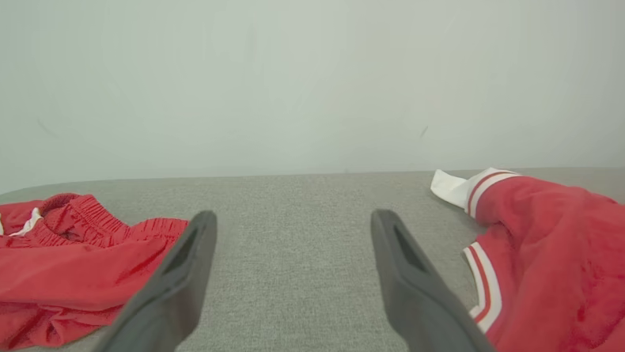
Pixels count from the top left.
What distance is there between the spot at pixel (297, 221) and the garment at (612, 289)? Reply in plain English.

It's about 24 centimeters.

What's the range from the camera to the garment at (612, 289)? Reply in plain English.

About 26 centimeters.

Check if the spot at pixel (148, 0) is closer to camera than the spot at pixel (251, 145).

yes

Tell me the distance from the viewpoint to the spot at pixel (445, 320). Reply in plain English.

7 centimeters from the camera.

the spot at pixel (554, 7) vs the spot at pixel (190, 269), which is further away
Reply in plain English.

The spot at pixel (554, 7).

